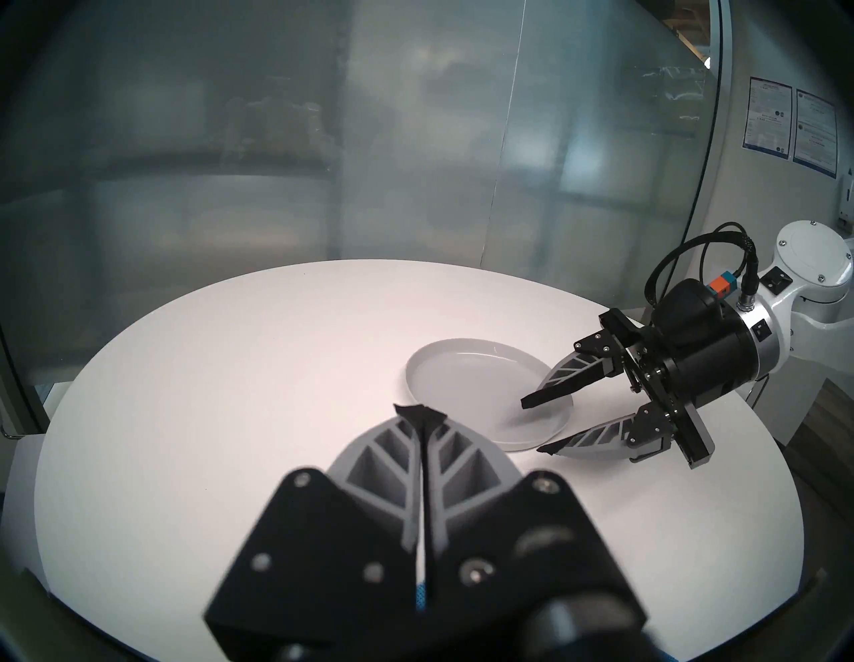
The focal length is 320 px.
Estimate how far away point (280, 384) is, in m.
0.34
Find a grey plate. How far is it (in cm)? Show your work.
Location: (472, 380)
Edges: (420, 348), (563, 427)
Apparent size = √((563 − 420)² + (427 − 348)²) = 163 px
Actual size ≈ 18.2 cm
Distance from the camera = focal length × actual size / apparent size = 320 × 18.2 / 163 = 35.7 cm
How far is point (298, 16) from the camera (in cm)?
56.7
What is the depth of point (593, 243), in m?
1.26
